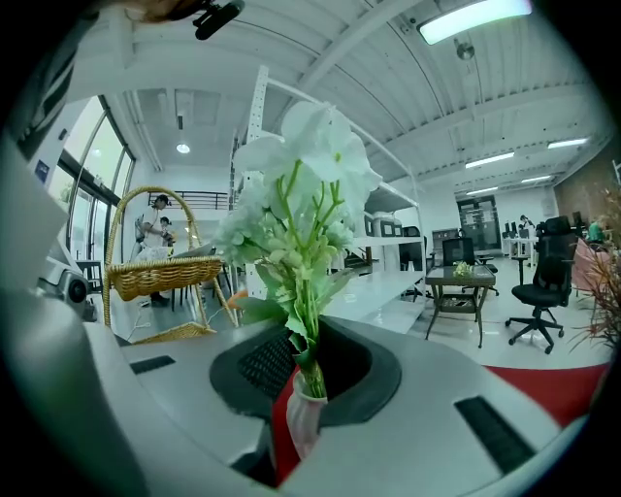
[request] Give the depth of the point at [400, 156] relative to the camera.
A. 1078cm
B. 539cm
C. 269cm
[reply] C
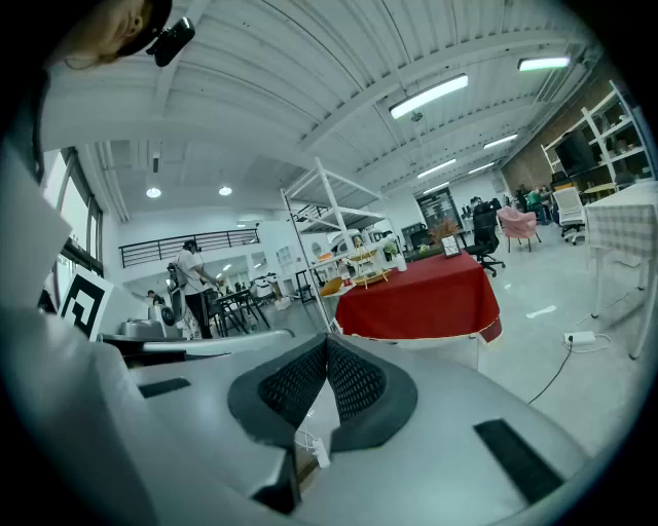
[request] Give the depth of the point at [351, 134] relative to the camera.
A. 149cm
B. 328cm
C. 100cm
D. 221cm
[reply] D
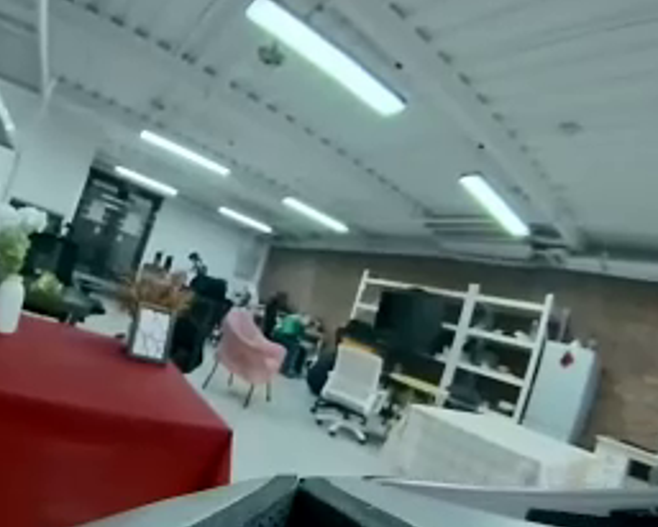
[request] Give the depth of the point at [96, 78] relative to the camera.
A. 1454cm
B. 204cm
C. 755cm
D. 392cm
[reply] D
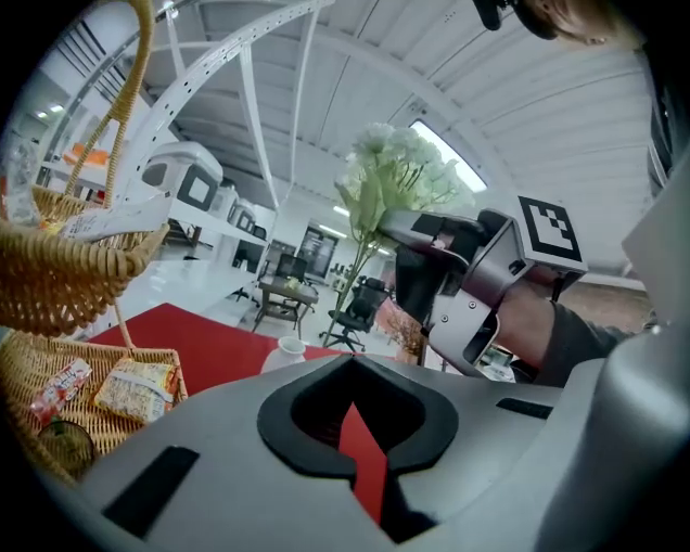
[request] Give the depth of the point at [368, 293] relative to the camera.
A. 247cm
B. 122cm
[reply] A
